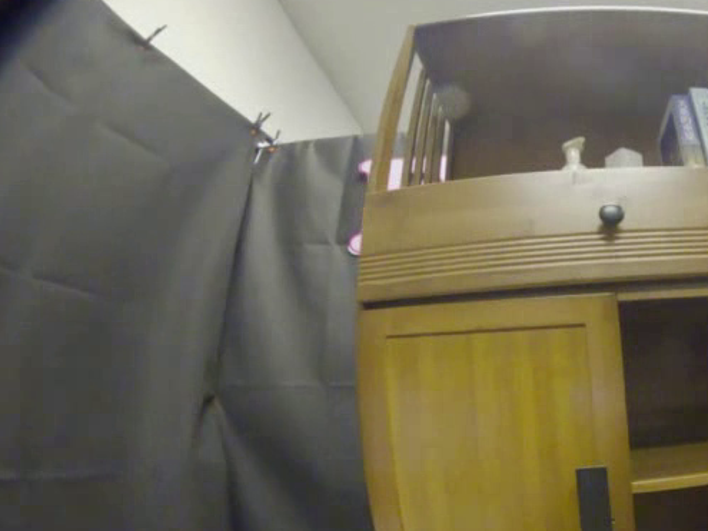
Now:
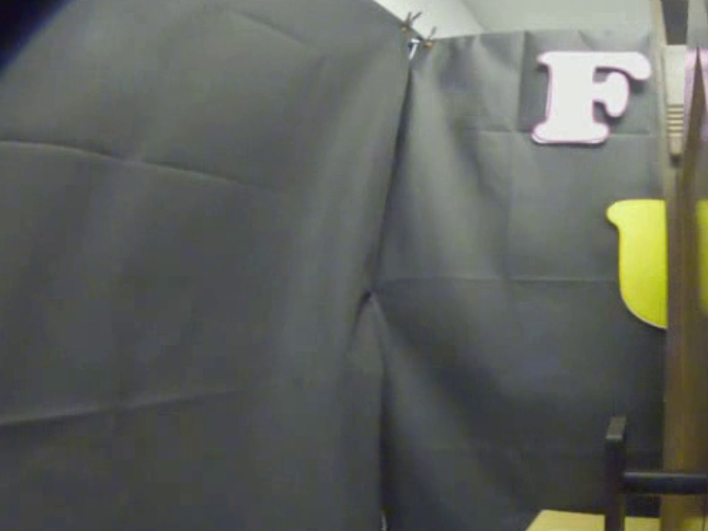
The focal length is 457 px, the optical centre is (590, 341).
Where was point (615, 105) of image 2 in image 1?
hidden
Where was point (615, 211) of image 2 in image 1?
hidden
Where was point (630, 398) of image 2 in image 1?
hidden
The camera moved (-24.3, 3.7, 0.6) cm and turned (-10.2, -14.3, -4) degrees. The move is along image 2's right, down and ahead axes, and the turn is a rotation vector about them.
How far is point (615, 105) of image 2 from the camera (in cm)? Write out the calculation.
Same point in image 1: hidden, so can't triangulate
Estimated depth ≈ 101.0 cm
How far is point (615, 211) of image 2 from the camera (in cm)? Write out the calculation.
Same point in image 1: hidden, so can't triangulate
Estimated depth ≈ 92.8 cm
